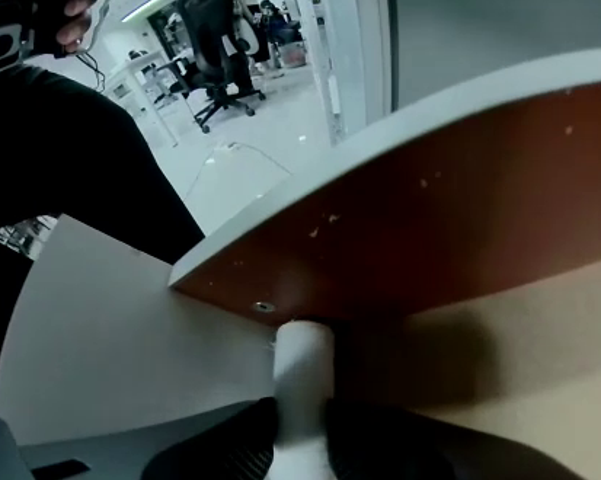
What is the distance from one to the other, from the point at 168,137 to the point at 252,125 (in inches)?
30.82

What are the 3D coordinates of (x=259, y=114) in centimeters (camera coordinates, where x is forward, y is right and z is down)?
(147.3, -27.4, -88.3)

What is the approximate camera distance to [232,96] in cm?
156.2

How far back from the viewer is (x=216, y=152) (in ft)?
4.336

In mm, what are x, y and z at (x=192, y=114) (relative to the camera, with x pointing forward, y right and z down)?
(1717, -896, -1110)

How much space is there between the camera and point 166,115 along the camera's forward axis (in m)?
1.899

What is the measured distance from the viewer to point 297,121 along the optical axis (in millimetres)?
1315

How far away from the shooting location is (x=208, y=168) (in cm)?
124.3

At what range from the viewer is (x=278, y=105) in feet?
4.895

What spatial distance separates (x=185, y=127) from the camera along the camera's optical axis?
166.1 cm

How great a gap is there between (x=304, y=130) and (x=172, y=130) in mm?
1238

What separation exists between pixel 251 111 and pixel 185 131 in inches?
22.48

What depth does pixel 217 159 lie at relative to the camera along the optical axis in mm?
1271

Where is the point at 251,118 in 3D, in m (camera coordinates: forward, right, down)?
(1.466, -0.332, -0.850)

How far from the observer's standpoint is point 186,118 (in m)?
1.750

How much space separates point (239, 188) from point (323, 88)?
22.85 inches

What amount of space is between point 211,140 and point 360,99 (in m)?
1.283
